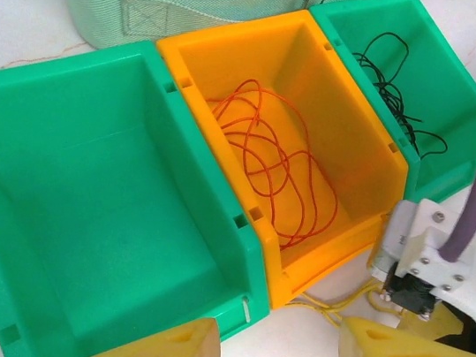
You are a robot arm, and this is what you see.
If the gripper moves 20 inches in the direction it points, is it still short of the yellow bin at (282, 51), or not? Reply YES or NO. NO
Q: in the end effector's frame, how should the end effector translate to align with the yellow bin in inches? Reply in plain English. Aiming the tool tip at the yellow bin without moving forward requires 0.1 inches to the right and 2.5 inches up.
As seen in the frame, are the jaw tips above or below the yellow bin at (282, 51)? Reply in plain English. The jaw tips appear below the yellow bin at (282, 51) in the frame.
